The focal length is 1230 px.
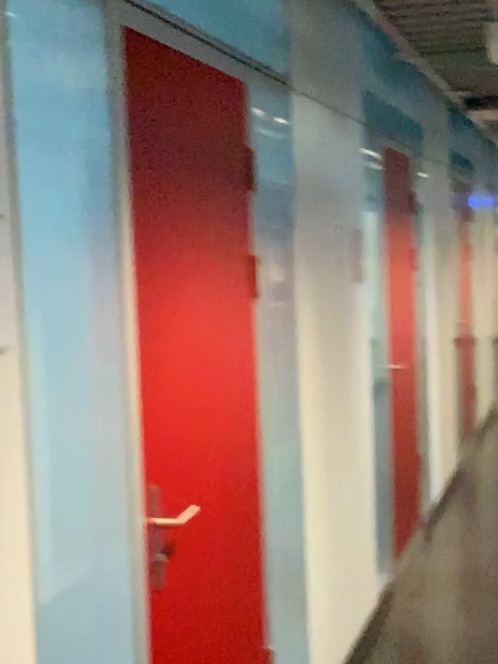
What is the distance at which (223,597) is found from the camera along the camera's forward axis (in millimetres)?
3170

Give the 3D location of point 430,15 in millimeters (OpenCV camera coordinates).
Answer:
(553, -962, 3729)

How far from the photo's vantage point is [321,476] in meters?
4.33

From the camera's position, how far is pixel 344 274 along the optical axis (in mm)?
4717

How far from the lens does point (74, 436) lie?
2.41 metres

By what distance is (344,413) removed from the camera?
15.5 feet

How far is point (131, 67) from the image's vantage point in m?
2.63

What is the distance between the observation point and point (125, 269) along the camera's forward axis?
2.55 m

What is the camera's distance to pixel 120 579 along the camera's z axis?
2.56m

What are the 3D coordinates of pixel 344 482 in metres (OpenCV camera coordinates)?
(0.37, 0.58, 4.71)

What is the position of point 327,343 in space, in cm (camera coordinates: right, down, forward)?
(28, 4, 444)

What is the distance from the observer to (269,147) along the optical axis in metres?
3.68
